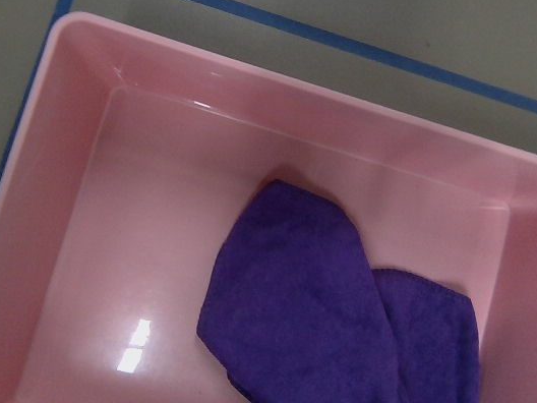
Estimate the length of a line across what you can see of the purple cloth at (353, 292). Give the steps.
Real size ≈ 17.3 cm
Opposite edges: (207, 292), (454, 292)
Size in pixels = 454 − 207 = 247 px
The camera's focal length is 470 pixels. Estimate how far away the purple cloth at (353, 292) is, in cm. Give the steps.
Depth = focal length × real size ÷ size in pixels = 470 × 17.3 ÷ 247 = 32.9 cm
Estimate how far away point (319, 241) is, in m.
0.325
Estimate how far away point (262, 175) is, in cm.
33.2
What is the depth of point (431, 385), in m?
0.320
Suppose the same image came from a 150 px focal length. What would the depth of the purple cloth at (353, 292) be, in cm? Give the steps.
Depth = focal length × real size ÷ size in pixels = 150 × 17.3 ÷ 247 = 10.5 cm
